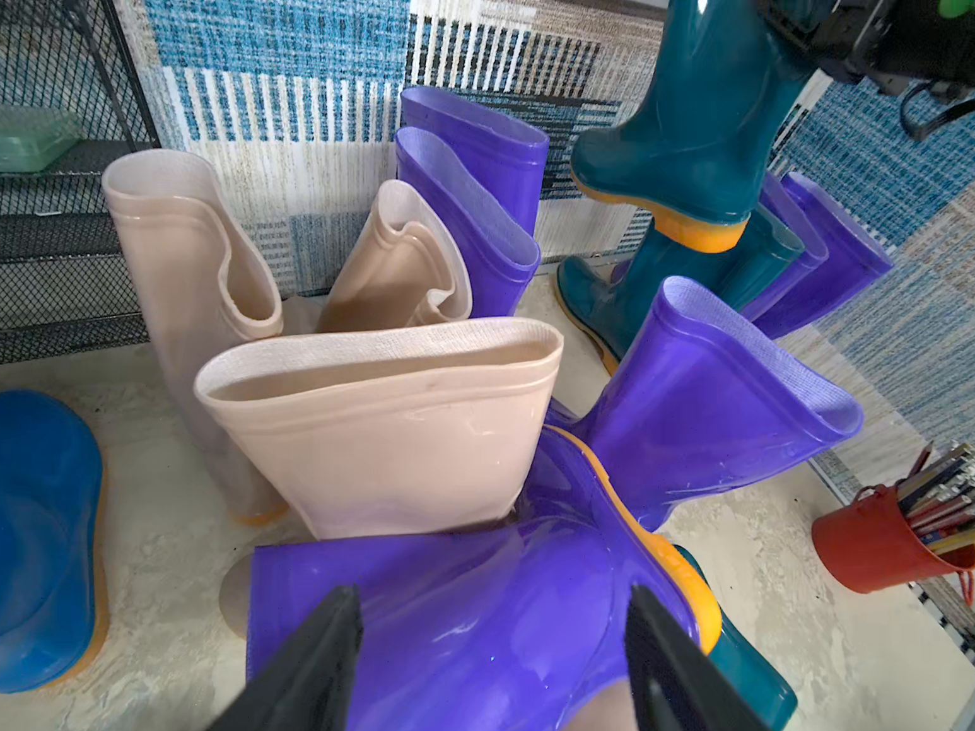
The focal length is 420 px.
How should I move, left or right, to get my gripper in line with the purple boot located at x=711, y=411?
right
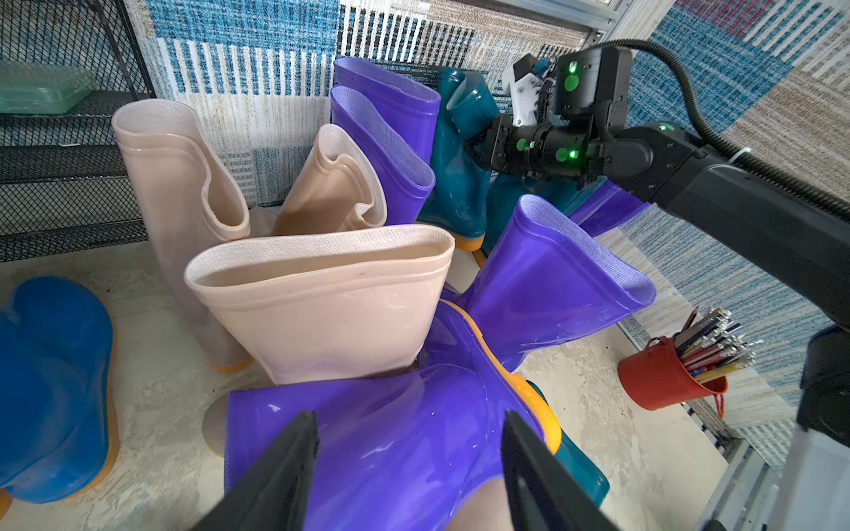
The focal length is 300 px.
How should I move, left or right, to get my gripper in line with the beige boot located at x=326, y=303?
left
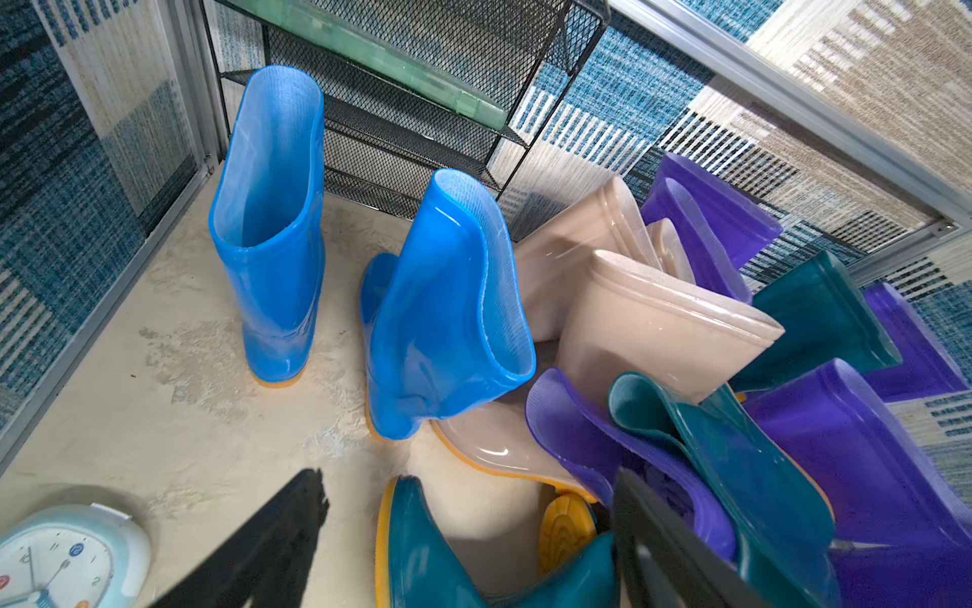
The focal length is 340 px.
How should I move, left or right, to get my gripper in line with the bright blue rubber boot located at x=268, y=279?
left
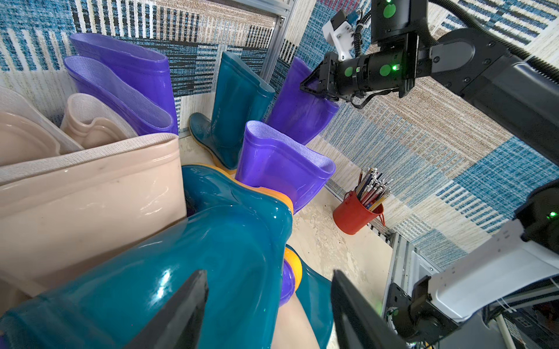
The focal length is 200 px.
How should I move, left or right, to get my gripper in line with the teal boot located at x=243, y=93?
left
